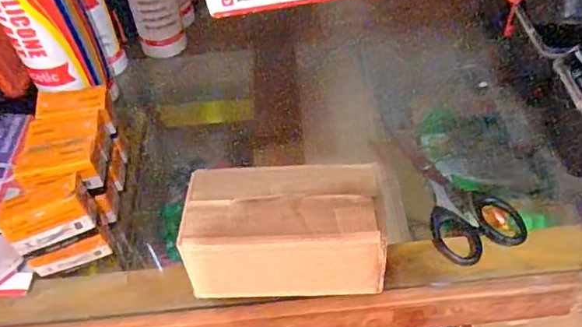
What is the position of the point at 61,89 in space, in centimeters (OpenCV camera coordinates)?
(-17.8, -5.7, 39.9)

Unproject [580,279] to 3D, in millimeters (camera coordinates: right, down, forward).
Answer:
(187, 75, 335)

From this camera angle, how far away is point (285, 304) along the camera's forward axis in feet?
1.11

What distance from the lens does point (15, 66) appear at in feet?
1.34

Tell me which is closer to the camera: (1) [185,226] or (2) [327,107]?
(1) [185,226]

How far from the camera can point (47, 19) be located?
364 mm

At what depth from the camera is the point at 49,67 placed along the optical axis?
1.276 feet

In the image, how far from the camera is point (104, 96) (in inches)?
15.58

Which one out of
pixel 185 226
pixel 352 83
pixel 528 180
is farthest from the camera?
pixel 352 83

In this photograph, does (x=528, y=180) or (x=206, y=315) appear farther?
(x=528, y=180)

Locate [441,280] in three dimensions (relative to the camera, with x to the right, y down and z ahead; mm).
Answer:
(101, 78, 346)

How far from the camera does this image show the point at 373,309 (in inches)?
13.67

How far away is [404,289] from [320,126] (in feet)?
1.15

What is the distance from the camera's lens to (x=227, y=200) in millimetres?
317

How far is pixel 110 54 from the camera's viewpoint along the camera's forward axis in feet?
1.64

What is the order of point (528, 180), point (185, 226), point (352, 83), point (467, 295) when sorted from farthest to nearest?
point (352, 83) > point (528, 180) > point (467, 295) > point (185, 226)

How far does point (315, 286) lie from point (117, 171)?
18.8 cm

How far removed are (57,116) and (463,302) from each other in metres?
0.32

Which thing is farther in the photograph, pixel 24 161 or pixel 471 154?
pixel 471 154

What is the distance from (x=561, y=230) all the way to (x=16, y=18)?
1.340 ft

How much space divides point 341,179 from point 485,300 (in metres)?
0.13

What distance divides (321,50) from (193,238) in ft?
1.26

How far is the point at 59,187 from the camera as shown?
32.9 cm
